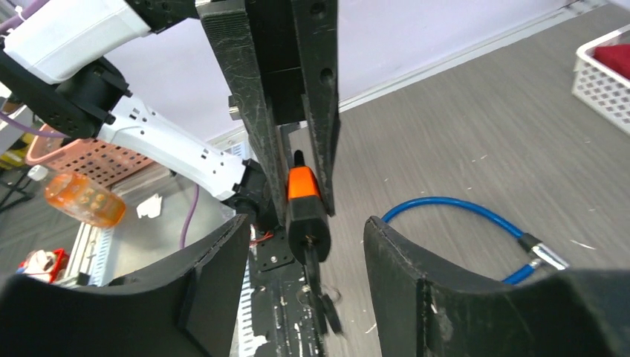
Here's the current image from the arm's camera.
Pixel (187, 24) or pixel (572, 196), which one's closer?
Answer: pixel (572, 196)
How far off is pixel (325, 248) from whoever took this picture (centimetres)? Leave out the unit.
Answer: 17.7
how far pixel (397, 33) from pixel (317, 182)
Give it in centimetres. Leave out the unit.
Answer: 64.8
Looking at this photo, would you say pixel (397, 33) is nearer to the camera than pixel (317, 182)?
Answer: No.
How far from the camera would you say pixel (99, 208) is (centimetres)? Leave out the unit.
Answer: 74.0
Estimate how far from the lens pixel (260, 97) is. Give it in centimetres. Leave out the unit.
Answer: 17.2
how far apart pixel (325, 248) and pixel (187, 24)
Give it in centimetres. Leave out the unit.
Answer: 61.8
